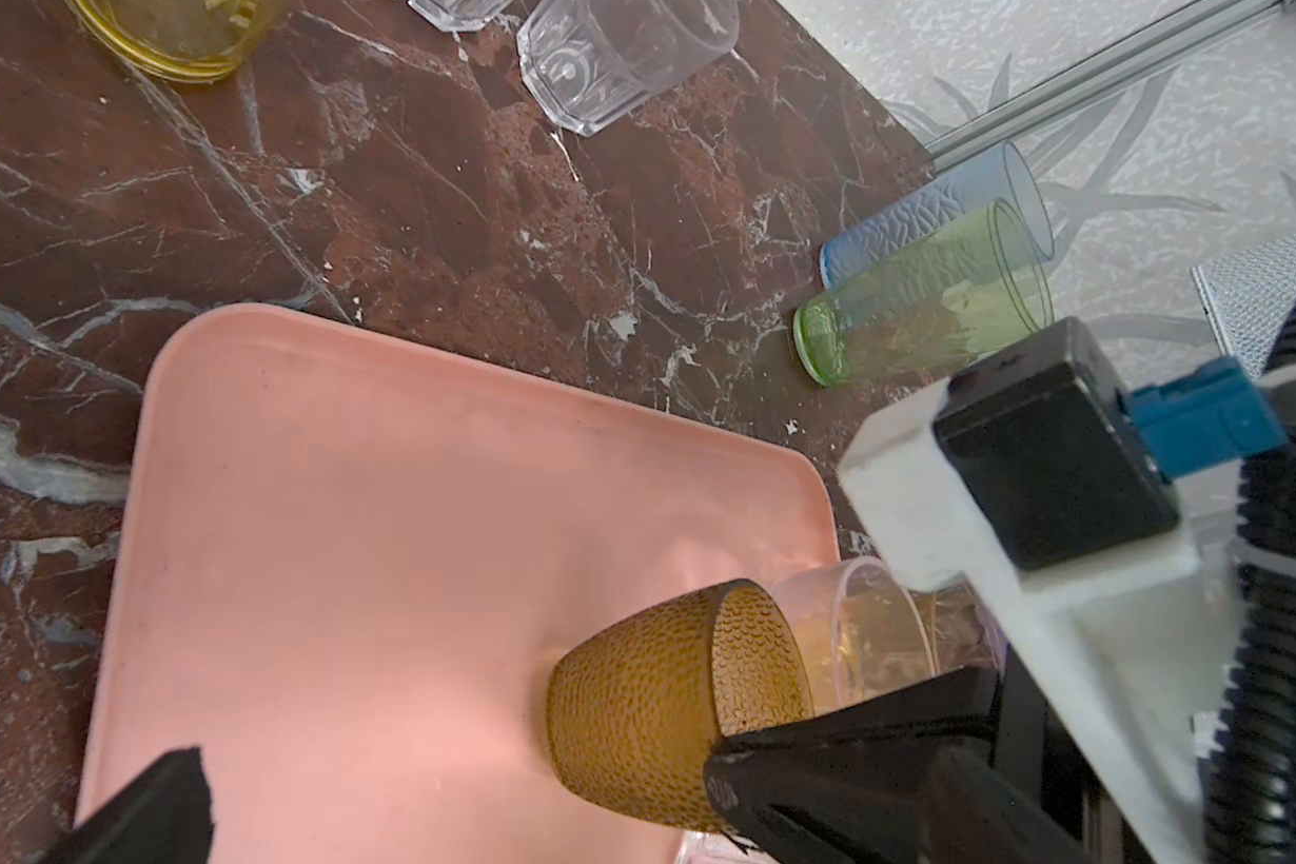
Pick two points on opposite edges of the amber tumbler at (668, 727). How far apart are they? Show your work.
True size: about 9.7 cm
Edge pixels: (556, 770), (806, 675)
Apparent size = sqrt((806 - 556)^2 + (770 - 675)^2) = 267 px
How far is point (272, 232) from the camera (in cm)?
25.9
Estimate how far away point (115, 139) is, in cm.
23.0
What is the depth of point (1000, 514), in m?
0.121
